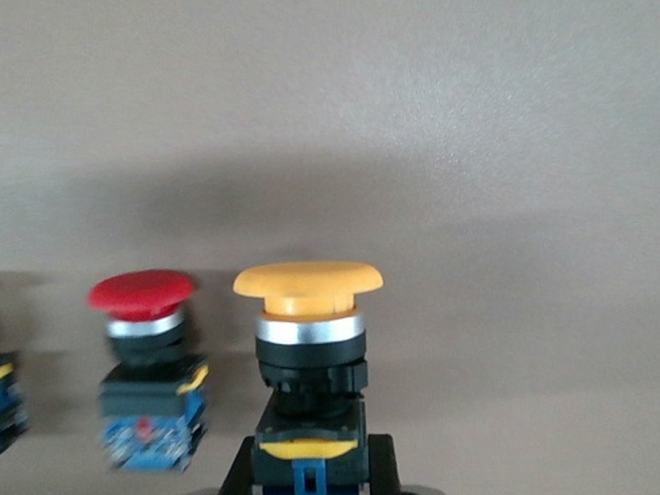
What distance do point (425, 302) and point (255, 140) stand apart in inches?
3.89

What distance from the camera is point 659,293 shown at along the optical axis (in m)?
0.219

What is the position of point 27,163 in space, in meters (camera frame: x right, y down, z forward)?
(-0.125, -0.035, 0.222)

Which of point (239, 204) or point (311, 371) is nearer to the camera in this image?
point (311, 371)

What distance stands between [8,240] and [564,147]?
9.35 inches

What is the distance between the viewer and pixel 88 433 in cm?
24.4

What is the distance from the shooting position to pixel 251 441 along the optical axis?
0.155 m

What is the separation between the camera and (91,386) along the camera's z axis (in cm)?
24.0

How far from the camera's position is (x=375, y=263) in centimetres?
22.3

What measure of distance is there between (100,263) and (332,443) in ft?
0.500

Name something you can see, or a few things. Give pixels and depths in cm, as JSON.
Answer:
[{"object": "yellow button", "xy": [308, 292], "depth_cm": 13.0}]

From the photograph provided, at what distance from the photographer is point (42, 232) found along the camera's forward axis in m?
0.227

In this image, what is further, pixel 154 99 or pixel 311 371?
pixel 154 99

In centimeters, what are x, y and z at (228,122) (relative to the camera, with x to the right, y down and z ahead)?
(-4.1, -5.1, 21.5)

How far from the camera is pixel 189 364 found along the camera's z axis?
0.223 meters

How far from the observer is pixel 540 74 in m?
0.206

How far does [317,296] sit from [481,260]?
113 millimetres
